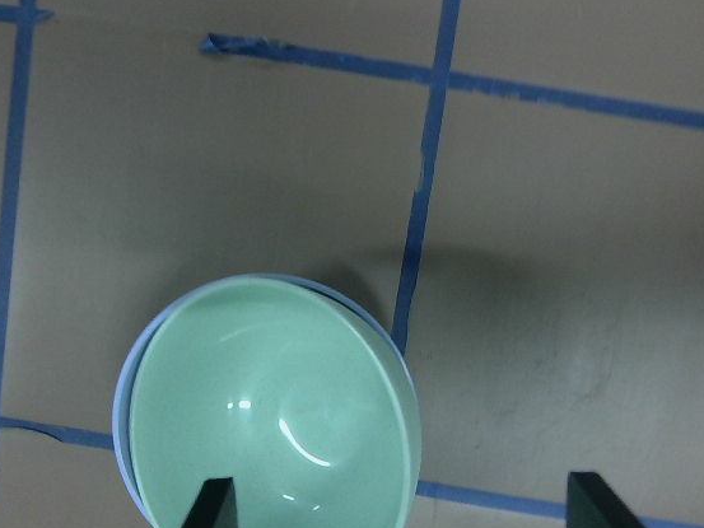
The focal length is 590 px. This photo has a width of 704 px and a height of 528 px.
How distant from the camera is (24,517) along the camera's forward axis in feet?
1.25

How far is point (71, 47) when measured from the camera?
1.181ft

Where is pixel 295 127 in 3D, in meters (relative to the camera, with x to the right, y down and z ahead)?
(-0.035, -0.084, 0.367)

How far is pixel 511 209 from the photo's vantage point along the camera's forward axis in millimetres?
370

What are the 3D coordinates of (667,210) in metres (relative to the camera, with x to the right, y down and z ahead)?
(0.198, -0.033, 0.369)

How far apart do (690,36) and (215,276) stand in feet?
1.08

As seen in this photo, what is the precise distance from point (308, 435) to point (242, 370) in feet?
0.18

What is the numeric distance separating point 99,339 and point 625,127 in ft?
1.17

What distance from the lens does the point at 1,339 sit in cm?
36.8

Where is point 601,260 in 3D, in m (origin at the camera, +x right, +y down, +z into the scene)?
(0.158, -0.002, 0.371)

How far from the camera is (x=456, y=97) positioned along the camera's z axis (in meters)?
0.36

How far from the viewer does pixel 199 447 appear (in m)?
0.32

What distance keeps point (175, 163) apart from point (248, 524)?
0.22 m

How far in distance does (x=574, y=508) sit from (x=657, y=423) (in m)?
0.28

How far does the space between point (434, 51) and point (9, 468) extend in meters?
0.38

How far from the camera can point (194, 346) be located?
1.010ft

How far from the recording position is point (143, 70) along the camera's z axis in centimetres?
36.4

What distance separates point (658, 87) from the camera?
0.36 metres
